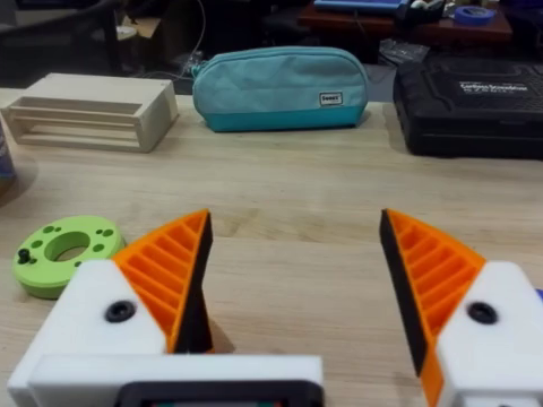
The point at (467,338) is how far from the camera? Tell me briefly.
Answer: Looking through the camera, the point at (467,338) is about 4.2 in away.
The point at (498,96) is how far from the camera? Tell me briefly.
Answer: Looking through the camera, the point at (498,96) is about 19.5 in away.
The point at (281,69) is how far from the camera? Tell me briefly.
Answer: Looking through the camera, the point at (281,69) is about 21.2 in away.
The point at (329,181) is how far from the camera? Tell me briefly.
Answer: Looking through the camera, the point at (329,181) is about 18.8 in away.
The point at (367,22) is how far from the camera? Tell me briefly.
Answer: Looking through the camera, the point at (367,22) is about 49.9 in away.
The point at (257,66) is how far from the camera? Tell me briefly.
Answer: Looking through the camera, the point at (257,66) is about 21.2 in away.
